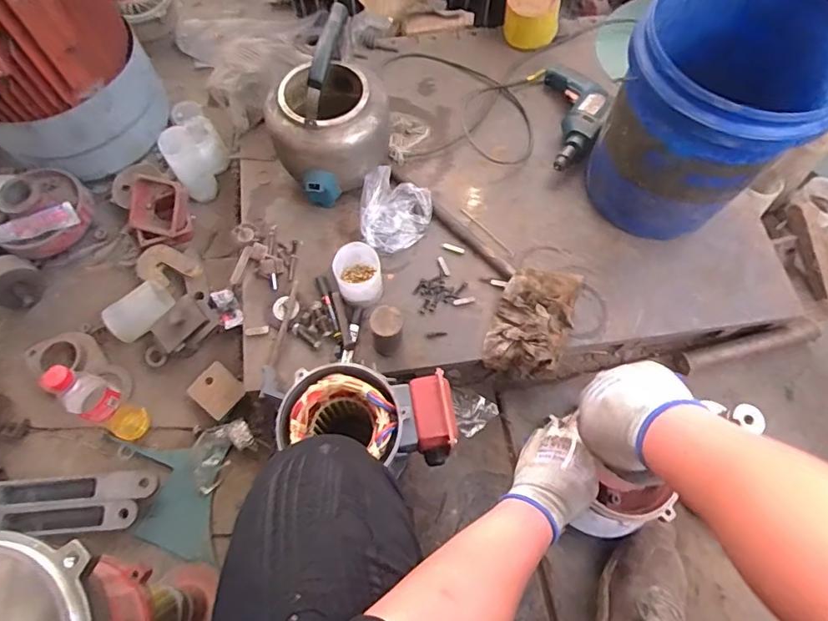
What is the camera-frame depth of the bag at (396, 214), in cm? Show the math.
Edges: (387, 165), (387, 254)
Real span parallel to the image plane ~ 16.2 cm
Apparent span = 254 - 165 = 89 px
Focal length ~ 500 px
Depth = focal length * real span / apparent span = 500 * 16.2 / 89 = 91.0 cm
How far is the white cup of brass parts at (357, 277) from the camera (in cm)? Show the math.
Edges: (357, 241), (357, 306)
Real span parallel to the image plane ~ 10.9 cm
Apparent span = 306 - 241 = 65 px
Depth = focal length * real span / apparent span = 500 * 10.9 / 65 = 83.8 cm
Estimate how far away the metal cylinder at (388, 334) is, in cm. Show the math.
Edges: (385, 304), (386, 357)
Real span parallel to the image plane ~ 8.4 cm
Apparent span = sqrt((386 - 385)**2 + (357 - 304)**2) = 53 px
Depth = focal length * real span / apparent span = 500 * 8.4 / 53 = 79.2 cm
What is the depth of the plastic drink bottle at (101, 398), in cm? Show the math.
Edges: (41, 373), (148, 429)
Real span parallel to the image plane ~ 18.7 cm
Apparent span = sqrt((148 - 41)**2 + (429 - 373)**2) = 121 px
Depth = focal length * real span / apparent span = 500 * 18.7 / 121 = 77.3 cm
